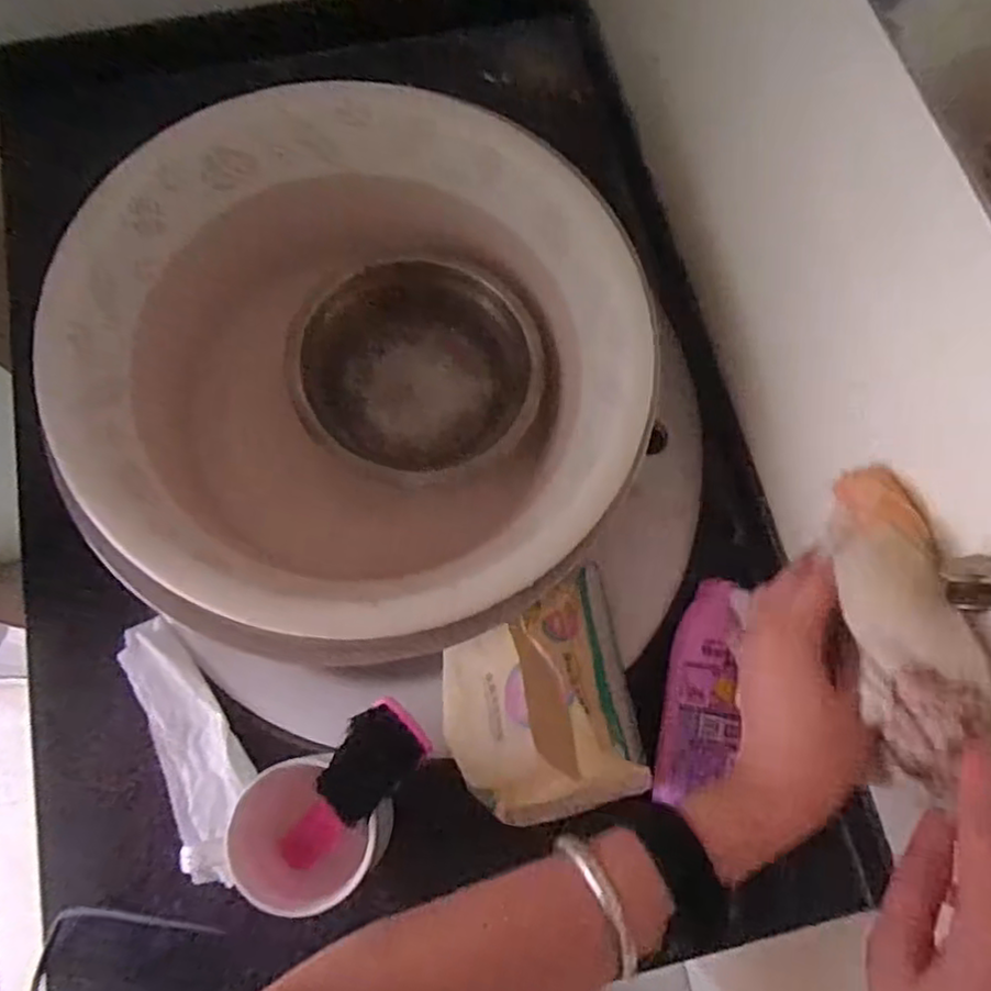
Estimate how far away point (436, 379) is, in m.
0.499
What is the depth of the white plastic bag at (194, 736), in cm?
49.1
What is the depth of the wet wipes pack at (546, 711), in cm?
46.8
